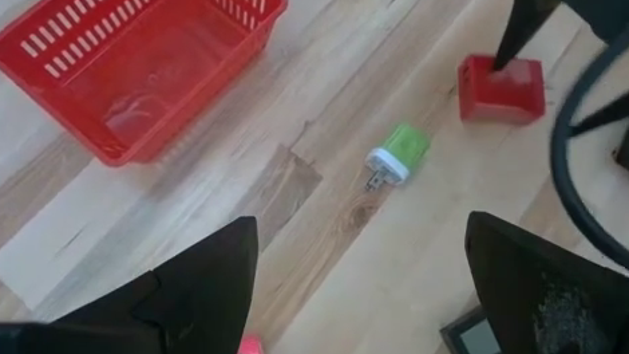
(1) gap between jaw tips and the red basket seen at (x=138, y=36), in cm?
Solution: about 28.7 cm
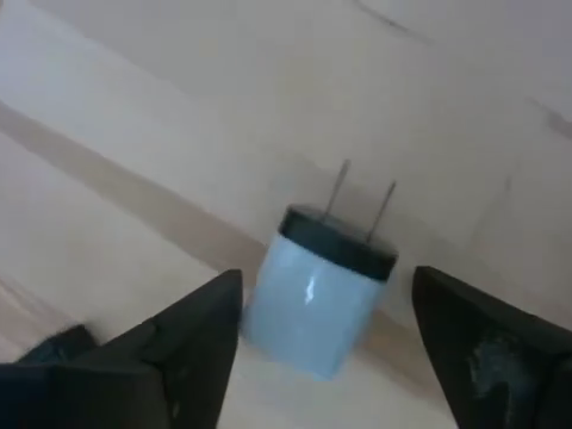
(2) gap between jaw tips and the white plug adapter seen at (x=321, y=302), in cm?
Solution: about 1.9 cm
